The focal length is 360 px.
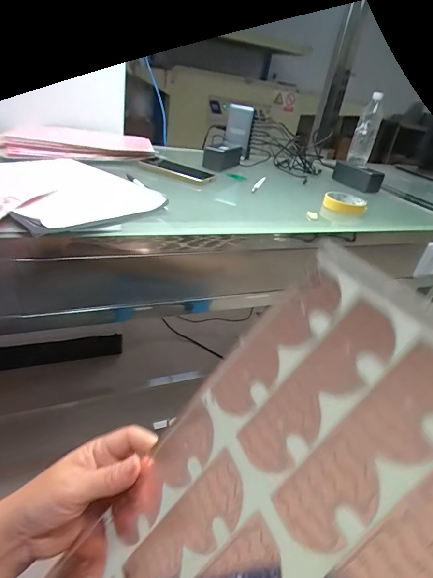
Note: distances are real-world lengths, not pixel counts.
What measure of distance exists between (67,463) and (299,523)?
45.8cm

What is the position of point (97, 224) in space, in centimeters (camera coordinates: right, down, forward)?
(-15.7, -8.5, 48.3)

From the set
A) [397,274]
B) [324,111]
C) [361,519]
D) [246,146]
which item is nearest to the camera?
[361,519]

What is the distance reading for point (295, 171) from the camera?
105.1 cm

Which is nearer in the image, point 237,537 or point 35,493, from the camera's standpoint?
point 35,493

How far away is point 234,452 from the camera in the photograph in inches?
28.62

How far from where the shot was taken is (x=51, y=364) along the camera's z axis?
1.270 m

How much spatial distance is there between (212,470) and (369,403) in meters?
0.350

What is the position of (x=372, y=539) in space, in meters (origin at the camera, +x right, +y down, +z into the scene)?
(0.222, 0.355, 0.518)

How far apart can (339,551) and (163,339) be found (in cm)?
95.5

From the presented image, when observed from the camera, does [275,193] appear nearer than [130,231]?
No

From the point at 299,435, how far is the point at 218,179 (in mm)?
602

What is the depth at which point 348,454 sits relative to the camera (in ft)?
1.925

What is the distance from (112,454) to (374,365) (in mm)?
482

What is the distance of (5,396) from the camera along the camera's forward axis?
3.317 feet

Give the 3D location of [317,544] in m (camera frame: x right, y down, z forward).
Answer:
(0.156, 0.393, 0.562)

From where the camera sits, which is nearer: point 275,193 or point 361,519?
point 361,519

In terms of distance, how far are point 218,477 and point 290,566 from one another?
0.673 feet

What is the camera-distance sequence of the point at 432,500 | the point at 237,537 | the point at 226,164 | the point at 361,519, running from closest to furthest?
the point at 432,500
the point at 361,519
the point at 237,537
the point at 226,164

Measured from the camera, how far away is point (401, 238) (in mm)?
745

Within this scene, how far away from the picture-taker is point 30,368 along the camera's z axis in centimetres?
120.6

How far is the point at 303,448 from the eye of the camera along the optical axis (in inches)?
25.19

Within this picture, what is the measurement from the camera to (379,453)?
56.0 cm
